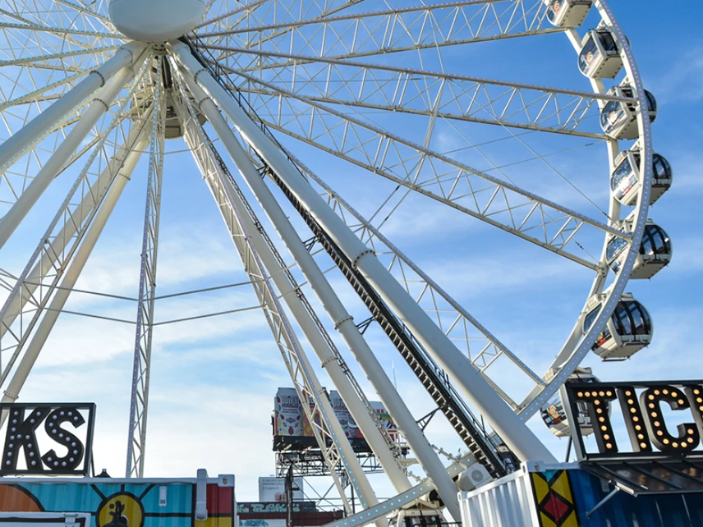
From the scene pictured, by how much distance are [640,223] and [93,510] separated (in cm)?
1429

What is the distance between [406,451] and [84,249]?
15.8 metres

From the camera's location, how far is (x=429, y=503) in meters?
16.0

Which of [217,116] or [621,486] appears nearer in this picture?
[621,486]

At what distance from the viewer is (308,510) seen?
6555cm

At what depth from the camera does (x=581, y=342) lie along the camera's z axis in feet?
57.6

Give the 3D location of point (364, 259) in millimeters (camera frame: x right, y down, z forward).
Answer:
(207, -84, 14823)

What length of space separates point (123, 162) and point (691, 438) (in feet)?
51.5

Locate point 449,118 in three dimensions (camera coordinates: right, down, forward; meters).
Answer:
(2.40, -3.67, 18.53)

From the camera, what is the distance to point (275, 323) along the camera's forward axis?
766 inches

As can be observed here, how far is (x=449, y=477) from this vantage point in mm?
14671

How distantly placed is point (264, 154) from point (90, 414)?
7241 millimetres

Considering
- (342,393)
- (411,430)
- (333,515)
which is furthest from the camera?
(333,515)

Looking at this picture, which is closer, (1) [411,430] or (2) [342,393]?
(1) [411,430]

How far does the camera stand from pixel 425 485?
51.8ft

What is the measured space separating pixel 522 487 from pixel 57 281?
498 inches

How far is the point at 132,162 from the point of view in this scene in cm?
2104

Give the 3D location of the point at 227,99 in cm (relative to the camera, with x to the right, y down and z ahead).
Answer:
(-308, -405, 1741)

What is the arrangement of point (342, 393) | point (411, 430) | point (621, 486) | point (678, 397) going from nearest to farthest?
point (621, 486) < point (678, 397) < point (411, 430) < point (342, 393)

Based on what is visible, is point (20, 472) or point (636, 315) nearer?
point (20, 472)

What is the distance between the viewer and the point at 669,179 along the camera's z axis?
19.8 metres

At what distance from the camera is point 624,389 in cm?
1218

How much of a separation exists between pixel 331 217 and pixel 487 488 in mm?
6473
